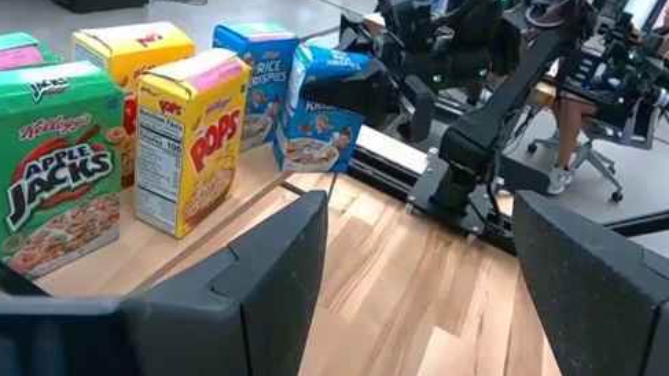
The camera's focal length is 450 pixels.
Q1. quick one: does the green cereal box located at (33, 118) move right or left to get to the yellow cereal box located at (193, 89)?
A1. right

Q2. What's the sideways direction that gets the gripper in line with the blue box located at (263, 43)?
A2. left

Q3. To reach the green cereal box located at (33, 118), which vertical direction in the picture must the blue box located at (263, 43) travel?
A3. down

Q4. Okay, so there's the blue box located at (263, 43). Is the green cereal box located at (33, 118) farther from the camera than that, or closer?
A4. closer

